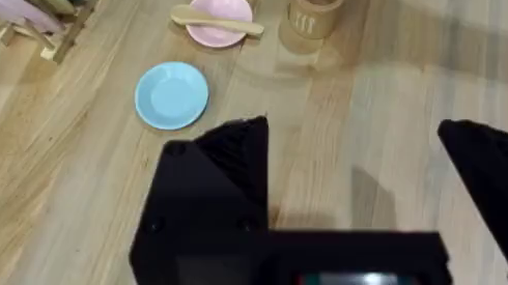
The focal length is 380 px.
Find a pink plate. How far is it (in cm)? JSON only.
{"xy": [223, 3], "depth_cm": 45.6}
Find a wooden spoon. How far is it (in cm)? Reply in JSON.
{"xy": [186, 16], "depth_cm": 43.8}
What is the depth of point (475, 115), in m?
0.419
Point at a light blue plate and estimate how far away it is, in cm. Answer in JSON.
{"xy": [172, 87], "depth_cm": 41.9}
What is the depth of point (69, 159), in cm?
39.2
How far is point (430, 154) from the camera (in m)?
0.402
